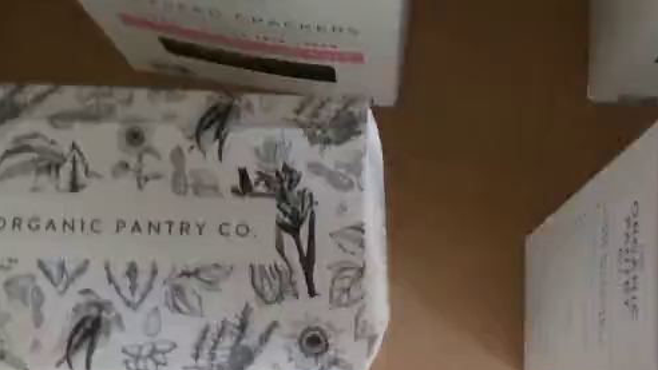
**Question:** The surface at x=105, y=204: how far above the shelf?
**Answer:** 18.7 centimeters.

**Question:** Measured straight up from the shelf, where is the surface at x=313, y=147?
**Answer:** 18.8 centimeters.

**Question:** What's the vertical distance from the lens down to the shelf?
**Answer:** 36.2 centimeters.

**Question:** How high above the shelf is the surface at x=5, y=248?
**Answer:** 18.6 centimeters.

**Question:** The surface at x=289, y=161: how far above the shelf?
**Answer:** 18.8 centimeters.

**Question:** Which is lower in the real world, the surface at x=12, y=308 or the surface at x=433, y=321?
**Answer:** The surface at x=433, y=321.

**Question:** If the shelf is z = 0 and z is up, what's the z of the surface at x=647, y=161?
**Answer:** 18.0 centimeters.

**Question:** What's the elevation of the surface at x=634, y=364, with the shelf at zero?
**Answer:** 16.2 centimeters.

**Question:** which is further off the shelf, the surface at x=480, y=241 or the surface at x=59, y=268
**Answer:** The surface at x=59, y=268.

